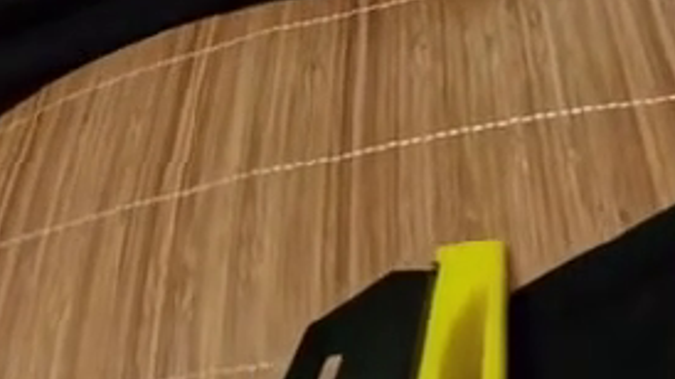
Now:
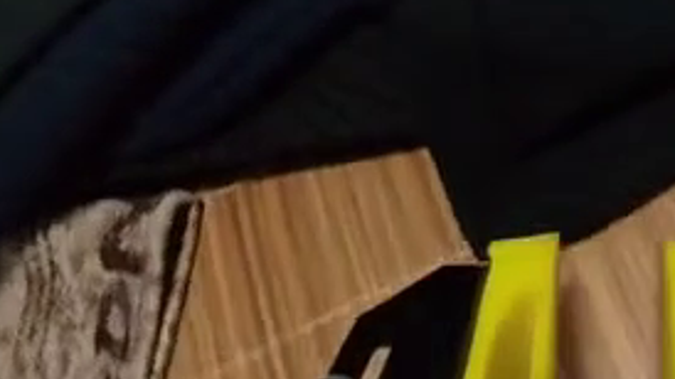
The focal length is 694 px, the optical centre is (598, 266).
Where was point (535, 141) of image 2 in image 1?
out of view
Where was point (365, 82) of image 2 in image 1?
out of view
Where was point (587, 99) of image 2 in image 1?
out of view
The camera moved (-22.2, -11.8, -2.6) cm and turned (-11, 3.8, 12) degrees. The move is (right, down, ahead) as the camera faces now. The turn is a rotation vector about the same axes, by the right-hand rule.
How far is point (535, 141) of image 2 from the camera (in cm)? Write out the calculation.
In image 1: out of view, so can't triangulate
Depth ≈ 32.0 cm
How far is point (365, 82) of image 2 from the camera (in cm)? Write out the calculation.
In image 1: out of view, so can't triangulate
Depth ≈ 31.8 cm
